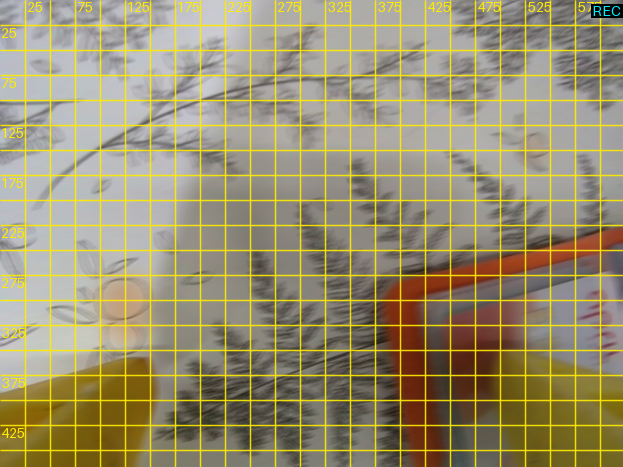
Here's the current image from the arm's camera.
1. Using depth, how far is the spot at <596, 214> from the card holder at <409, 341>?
Roughly 7.3 centimeters
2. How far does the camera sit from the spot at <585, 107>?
Roughly 11.7 centimeters
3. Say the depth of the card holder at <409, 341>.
Roughly 10.0 centimeters
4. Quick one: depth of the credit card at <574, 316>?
Roughly 10.5 centimeters
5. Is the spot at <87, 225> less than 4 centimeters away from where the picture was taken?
No
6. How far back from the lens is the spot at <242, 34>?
Roughly 10.4 centimeters
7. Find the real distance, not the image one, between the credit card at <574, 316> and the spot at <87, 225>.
Roughly 13.5 centimeters
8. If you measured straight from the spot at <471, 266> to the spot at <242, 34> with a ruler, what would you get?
Roughly 9.0 centimeters
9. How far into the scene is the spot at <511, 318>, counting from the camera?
Roughly 10.2 centimeters
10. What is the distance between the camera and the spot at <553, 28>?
Roughly 11.6 centimeters
